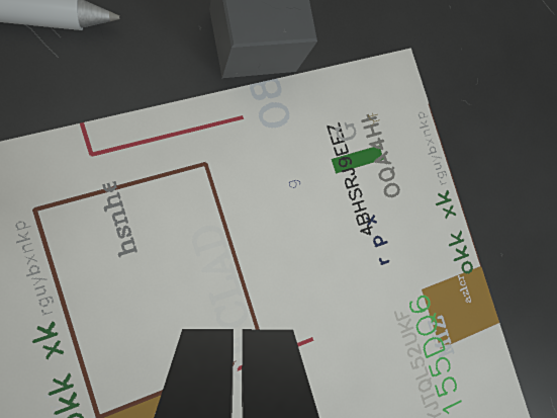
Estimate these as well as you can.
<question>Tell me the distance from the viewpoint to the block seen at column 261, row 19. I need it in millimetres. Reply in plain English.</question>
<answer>Measured from the camera, the block seen at column 261, row 19 is 144 mm away.</answer>
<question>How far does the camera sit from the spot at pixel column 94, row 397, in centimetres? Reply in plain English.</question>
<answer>Looking through the camera, the spot at pixel column 94, row 397 is about 13.7 cm away.</answer>
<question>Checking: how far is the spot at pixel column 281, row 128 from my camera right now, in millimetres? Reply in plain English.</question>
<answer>The distance from the camera to the spot at pixel column 281, row 128 is 170 mm.</answer>
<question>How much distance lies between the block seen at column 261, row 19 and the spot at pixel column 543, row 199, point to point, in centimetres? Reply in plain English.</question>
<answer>Measured point to point, the block seen at column 261, row 19 and the spot at pixel column 543, row 199 are 16.7 cm apart.</answer>
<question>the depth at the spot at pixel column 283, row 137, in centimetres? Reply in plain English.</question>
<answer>The camera is separated from the spot at pixel column 283, row 137 by 16.9 cm.</answer>
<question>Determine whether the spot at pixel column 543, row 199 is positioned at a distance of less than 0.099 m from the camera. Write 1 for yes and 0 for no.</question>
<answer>0</answer>
